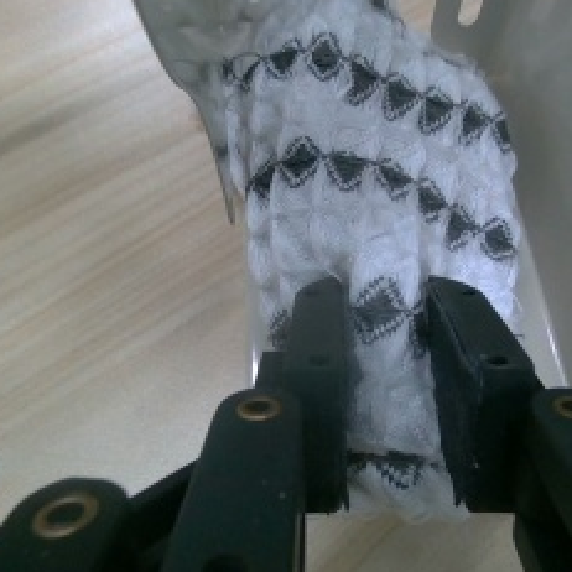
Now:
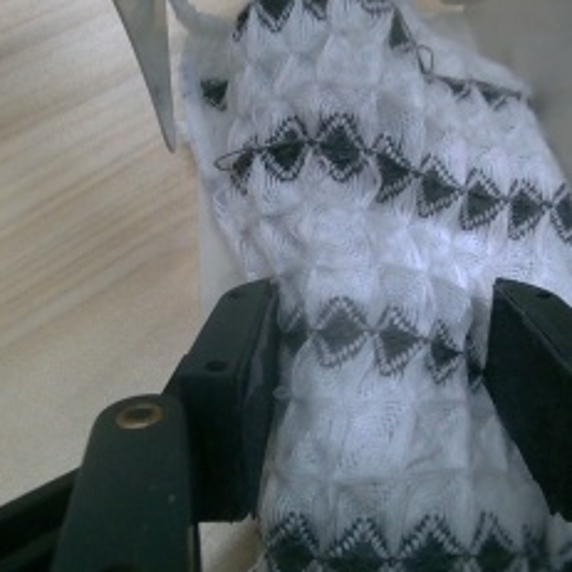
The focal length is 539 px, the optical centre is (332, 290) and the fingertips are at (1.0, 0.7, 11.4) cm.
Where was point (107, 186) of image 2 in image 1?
[170, 239]
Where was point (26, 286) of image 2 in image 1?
[103, 328]
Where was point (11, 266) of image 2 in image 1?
[89, 310]
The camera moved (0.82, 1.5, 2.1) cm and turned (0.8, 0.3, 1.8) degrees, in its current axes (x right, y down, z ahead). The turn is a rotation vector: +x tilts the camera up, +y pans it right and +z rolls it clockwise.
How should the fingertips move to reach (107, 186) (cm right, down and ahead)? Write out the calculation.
Same point in image 1: (170, 239)
Lens distortion: small
Without the rotation = (170, 239) rotated by (-0.8, -0.3, -1.8) degrees = (166, 252)
Parallax in y = 252 - 186 = 66 px
Pixels from centre = 252 - 290 = -38 px
Depth = (focal length * move down - pixels from centre * move ahead) / parallax = (539 * 1.5 - (-38) * 2.1) / 66 = (808.5 - (-79.8)) / 66 = 888.3 / 66 = 13.5 cm
Right of the camera = (x - centre x) * depth / focal length = (107 - 332) * 13.5 / 539 = -5.6 cm
Down from the camera = (y - centre y) * depth / focal length = (186 - 290) * 13.5 / 539 = -2.6 cm
Offset = (right, down, depth) - fingertips = (-5.6, -2.6, 13.5) - (1.0, 0.7, 11.4) = (-6.6, -3.3, 2.1) cm
Between the fingers? no
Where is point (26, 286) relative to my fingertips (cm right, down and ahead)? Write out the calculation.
Same point in image 1: (103, 328)
Lens distortion: small
Without the rotation = (103, 328) rotated by (-0.8, -0.3, -1.8) degrees = (101, 343)
Parallax in x = 101 - 26 = 75 px
Pixels from centre = 101 - 332 = -231 px
Depth = (focal length * move right - pixels from centre * move ahead) / parallax = (539 * 0.82 - (-231) * 2.1) / 75 = (441.98 - (-485.1)) / 75 = 927.08 / 75 = 12.4 cm
Right of the camera = (x - centre x) * depth / focal length = (26 - 332) * 12.4 / 539 = -7.0 cm
Down from the camera = (y - centre y) * depth / focal length = (286 - 290) * 12.4 / 539 = -0.1 cm
Offset = (right, down, depth) - fingertips = (-7.0, -0.1, 12.4) - (1.0, 0.7, 11.4) = (-8.0, -0.8, 1.0) cm
Between the fingers? no
